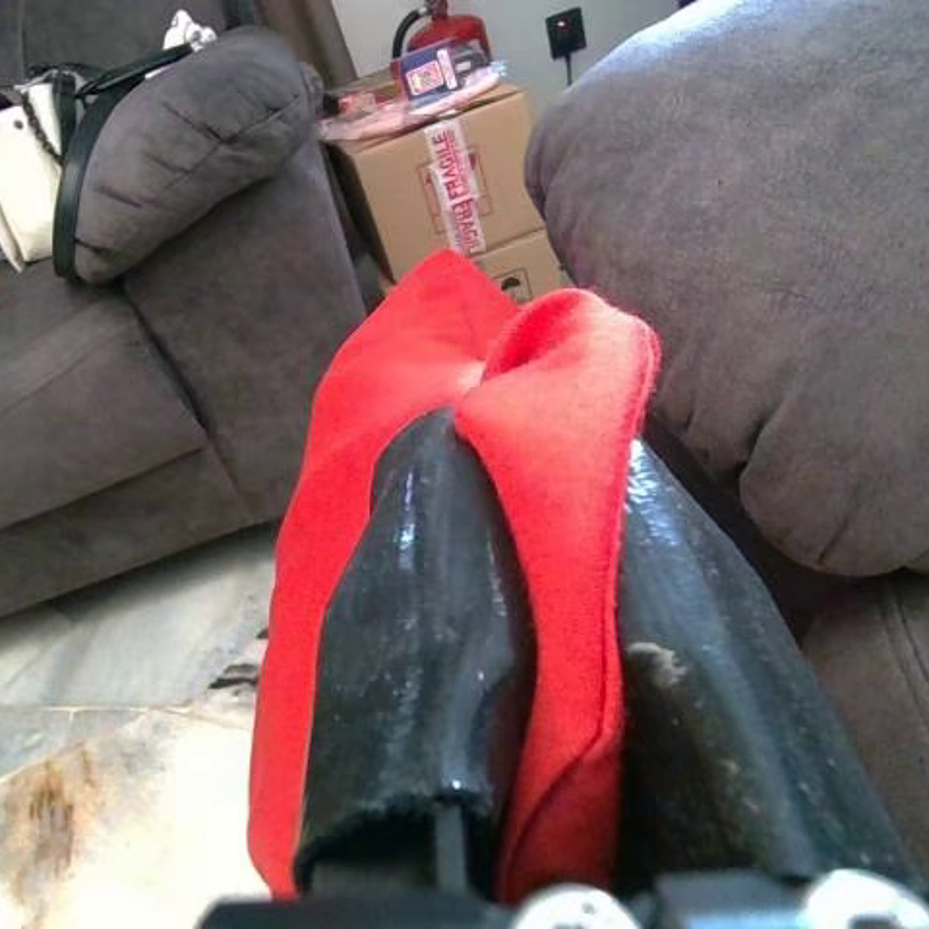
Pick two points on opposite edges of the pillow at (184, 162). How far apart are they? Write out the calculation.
Real size ≈ 13.5 cm
Opposite edges: (137, 89), (213, 206)
Size in the image = √((213 - 137)² + (206 - 89)²) = 140 px
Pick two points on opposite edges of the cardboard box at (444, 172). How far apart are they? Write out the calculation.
Real size ≈ 16.1 cm
Opposite edges: (428, 126), (473, 254)
Size in the image = √((473 - 428)² + (254 - 126)²) = 136 px
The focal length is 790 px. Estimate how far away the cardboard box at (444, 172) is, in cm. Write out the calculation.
Distance = focal length · real size / size in the image = 790 · 16.1 / 136 = 93.5 cm
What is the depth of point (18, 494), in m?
0.846
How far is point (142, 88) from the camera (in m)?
0.758
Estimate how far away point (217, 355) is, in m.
0.825
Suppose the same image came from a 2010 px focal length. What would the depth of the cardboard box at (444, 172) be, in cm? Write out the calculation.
Distance = focal length · real size / size in the image = 2010 · 16.1 / 136 = 237.9 cm
